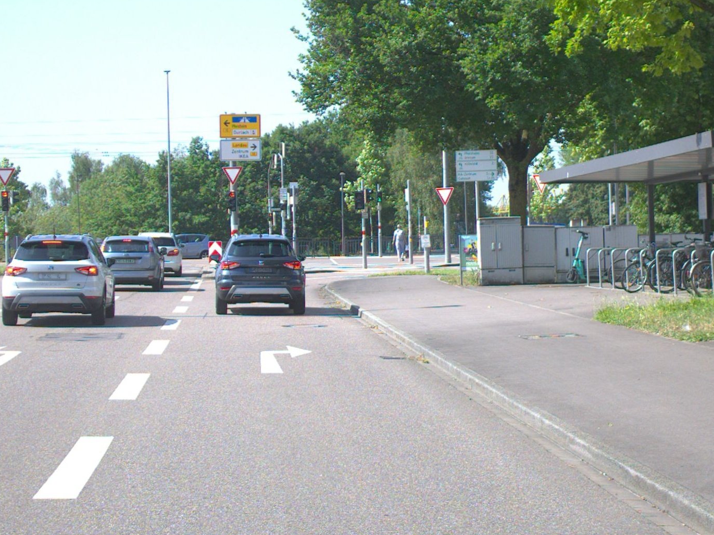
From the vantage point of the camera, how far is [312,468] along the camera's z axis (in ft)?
38.7

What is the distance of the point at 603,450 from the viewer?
1198 centimetres

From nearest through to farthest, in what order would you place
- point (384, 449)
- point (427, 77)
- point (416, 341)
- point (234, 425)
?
point (384, 449), point (234, 425), point (416, 341), point (427, 77)

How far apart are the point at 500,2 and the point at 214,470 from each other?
110 ft

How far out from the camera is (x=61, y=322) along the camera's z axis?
3084 cm

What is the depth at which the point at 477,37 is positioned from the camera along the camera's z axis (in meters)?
47.0

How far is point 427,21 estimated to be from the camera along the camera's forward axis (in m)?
43.5

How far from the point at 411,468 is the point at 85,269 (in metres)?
18.3

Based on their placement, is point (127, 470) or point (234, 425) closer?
point (127, 470)

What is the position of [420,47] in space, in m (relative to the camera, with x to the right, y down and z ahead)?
(1.51, -5.22, 42.59)

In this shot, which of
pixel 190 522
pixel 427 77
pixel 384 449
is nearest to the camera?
pixel 190 522

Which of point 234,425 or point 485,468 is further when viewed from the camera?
point 234,425

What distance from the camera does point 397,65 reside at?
147ft

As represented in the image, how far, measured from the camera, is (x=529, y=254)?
4254 cm

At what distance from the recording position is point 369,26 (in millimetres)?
44236

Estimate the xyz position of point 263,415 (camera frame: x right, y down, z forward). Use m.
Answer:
(-0.81, 1.27, 15.41)

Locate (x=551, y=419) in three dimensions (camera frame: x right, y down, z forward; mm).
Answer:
(1541, 1194, 14130)

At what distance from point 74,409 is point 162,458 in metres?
3.47

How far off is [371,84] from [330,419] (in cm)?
2991

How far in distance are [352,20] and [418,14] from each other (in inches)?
65.5

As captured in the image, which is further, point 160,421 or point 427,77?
point 427,77

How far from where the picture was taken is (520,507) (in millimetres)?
10397

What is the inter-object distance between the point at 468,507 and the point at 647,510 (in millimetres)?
1017
